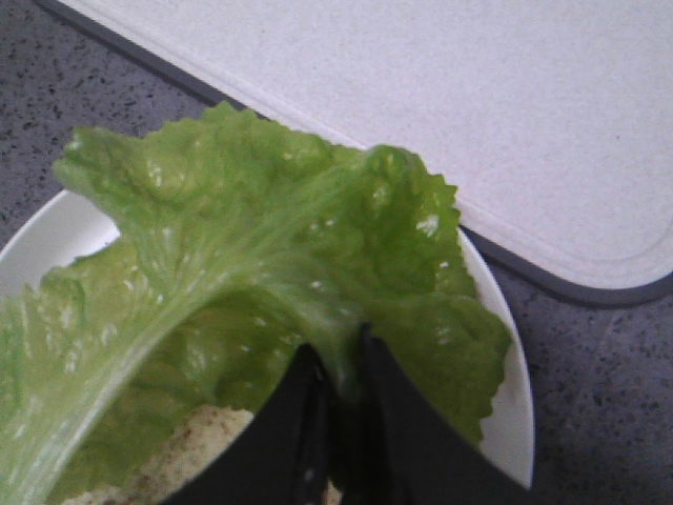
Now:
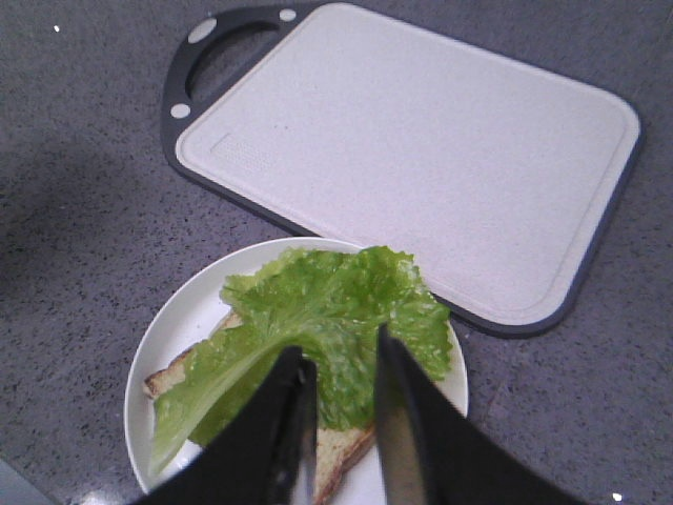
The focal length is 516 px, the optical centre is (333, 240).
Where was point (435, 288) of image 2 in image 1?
[474, 220]
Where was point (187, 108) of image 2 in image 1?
out of view
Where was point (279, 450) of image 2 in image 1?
on the gripper
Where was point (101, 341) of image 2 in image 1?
out of view
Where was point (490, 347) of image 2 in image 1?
[564, 324]
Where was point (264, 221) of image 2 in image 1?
[183, 93]
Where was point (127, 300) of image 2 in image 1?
out of view
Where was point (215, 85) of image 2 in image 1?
out of view
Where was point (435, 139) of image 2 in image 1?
out of view
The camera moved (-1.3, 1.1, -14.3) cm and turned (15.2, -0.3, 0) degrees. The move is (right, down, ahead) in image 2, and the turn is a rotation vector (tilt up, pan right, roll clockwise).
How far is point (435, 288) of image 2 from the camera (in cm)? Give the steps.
Same point in image 1: (474, 220)
Lens distortion: small
Without the rotation = (474, 220) rotated by (-15.2, 0.3, 0) degrees = (481, 359)
Parallax in y = 359 - 288 = 71 px
Pixels from centre = 359 - 240 = 119 px
Depth = (focal length * move down - pixels from centre * move ahead) / parallax = (516 * 1.1 - 119 * (-14.3)) / 71 = (567.6 - (-1701.7)) / 71 = 2269.3 / 71 = 32.0 cm
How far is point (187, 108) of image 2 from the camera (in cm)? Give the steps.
Same point in image 1: out of view, so can't triangulate
Depth by eye ≈ 42.5 cm
